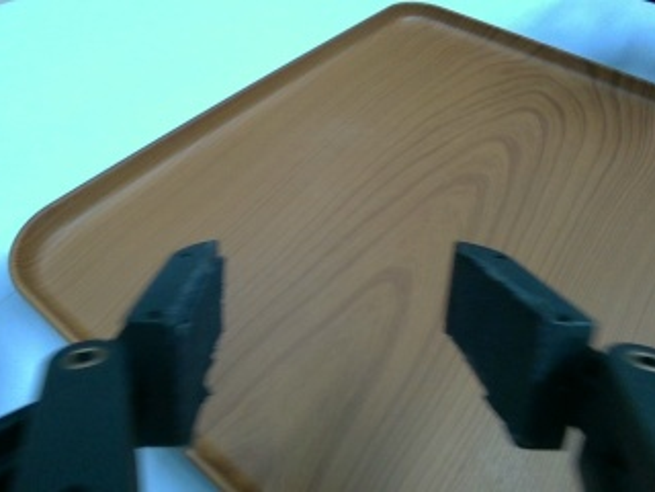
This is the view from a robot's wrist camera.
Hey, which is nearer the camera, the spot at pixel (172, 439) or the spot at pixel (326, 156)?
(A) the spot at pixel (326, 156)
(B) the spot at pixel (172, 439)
B
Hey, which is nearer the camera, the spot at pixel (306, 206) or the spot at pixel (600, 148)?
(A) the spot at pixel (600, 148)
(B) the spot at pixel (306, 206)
B
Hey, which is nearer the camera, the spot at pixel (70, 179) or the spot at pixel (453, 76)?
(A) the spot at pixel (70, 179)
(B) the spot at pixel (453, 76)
A
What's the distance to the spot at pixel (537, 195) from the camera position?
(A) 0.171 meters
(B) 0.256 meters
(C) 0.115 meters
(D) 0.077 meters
B
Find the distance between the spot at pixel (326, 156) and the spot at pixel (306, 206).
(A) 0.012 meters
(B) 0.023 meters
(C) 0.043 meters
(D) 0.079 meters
C
